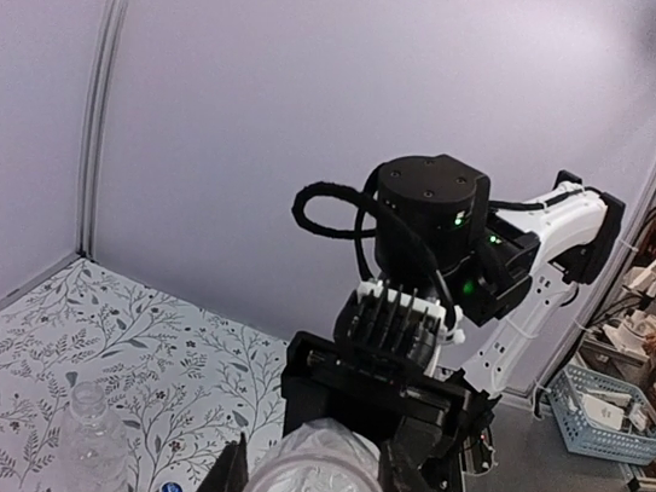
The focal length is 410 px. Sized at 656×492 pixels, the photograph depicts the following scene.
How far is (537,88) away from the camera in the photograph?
22.72 inches

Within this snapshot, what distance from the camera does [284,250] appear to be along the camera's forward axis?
0.742m

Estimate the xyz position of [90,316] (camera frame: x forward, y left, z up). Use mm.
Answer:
(613, 403, -118)

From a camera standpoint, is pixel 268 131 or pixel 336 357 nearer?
pixel 336 357

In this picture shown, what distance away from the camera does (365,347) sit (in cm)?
13.1

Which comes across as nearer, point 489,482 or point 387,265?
point 387,265

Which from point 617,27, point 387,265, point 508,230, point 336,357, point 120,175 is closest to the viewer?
point 336,357

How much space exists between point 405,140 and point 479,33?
0.216m

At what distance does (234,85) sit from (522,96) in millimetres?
474

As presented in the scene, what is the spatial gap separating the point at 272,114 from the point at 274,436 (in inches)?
19.75

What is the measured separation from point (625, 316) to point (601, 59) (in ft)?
3.237

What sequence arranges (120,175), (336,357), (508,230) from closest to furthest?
(336,357), (508,230), (120,175)

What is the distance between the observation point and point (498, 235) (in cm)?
30.3

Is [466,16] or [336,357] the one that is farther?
[466,16]

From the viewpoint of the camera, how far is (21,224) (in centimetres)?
58.3

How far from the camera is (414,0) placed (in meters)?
0.558

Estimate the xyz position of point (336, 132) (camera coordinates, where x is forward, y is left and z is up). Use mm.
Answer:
(655, -14, 185)

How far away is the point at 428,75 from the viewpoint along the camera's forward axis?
0.599m

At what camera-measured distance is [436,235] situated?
21.6 centimetres

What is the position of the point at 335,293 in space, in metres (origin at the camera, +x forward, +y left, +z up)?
(0.757, -0.013, -0.087)

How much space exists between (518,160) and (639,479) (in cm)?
68.0

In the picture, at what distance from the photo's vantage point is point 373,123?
2.102 ft

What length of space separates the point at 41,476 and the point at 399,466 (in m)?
0.483
